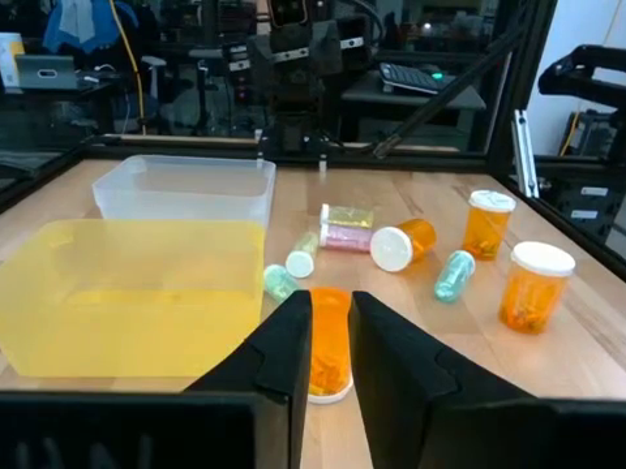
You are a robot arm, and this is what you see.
Is it point (230, 370) or point (440, 196) that's closer to the camera?
point (230, 370)
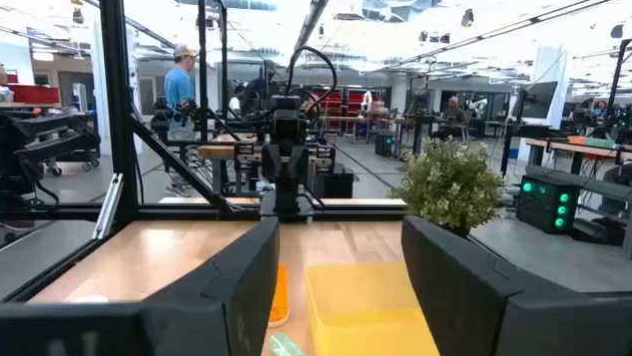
Is it point (539, 228) or point (53, 103) that's closer to the camera?
point (539, 228)
